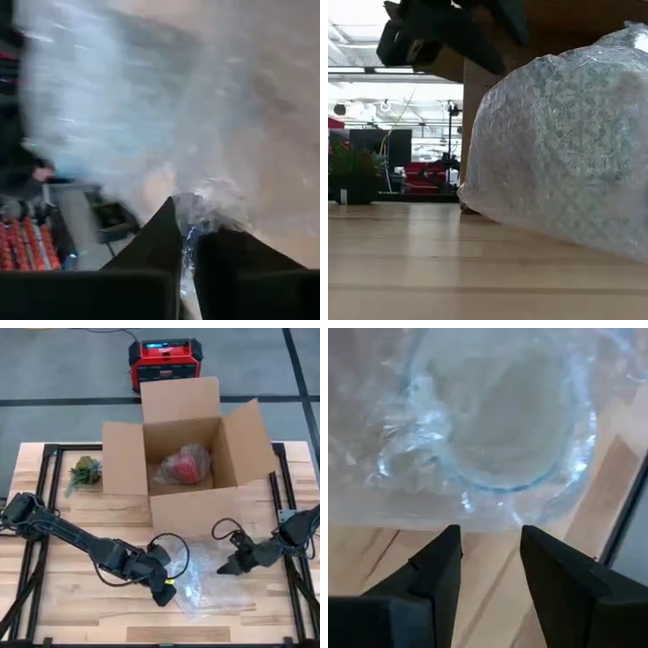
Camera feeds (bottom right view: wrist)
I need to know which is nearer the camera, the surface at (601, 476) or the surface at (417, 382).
surface at (417, 382)

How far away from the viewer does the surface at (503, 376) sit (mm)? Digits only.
255

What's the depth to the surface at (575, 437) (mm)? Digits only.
290

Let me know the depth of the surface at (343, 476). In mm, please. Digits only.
190

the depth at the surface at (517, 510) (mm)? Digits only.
254

